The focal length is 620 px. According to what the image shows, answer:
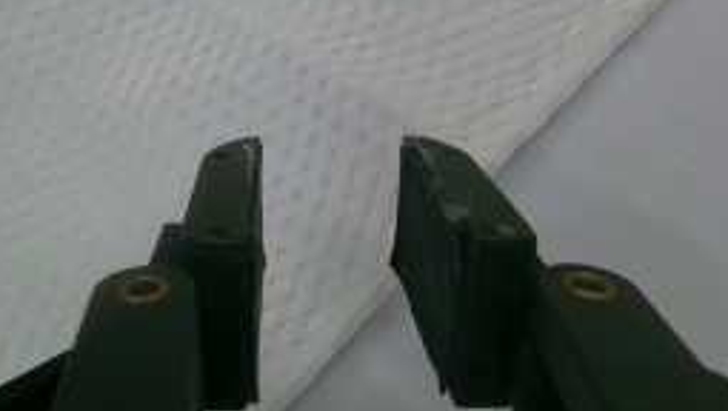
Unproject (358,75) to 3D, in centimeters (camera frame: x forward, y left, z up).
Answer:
(16.9, 0.2, 3.6)

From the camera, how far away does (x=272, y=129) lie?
16.5 centimetres

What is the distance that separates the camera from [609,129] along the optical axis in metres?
0.156

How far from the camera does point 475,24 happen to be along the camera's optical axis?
0.563ft

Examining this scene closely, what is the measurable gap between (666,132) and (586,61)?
0.026 meters

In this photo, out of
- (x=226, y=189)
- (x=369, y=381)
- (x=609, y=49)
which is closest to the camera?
(x=226, y=189)

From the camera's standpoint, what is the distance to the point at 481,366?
7.7 cm

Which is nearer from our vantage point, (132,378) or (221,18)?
(132,378)

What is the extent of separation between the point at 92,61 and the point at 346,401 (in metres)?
0.126

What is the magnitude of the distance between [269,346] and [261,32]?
0.091m

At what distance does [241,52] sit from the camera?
0.177 m

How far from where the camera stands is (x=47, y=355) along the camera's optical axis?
5.71 inches

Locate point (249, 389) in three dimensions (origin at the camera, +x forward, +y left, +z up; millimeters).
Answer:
(79, 15, -23)

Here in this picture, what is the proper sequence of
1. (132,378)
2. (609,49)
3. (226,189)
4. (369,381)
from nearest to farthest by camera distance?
(132,378) → (226,189) → (369,381) → (609,49)

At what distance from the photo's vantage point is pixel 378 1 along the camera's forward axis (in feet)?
0.584

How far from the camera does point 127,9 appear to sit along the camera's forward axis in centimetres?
18.9

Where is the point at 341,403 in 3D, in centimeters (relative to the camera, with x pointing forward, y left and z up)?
(13.7, 0.5, -4.3)

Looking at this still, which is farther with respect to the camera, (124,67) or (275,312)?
(124,67)

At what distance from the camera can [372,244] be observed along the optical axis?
151mm

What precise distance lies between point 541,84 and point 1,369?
15.2 centimetres

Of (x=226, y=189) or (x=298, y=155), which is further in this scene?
(x=298, y=155)

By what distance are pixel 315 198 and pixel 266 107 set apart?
0.103 feet

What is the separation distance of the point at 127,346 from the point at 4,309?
0.116m
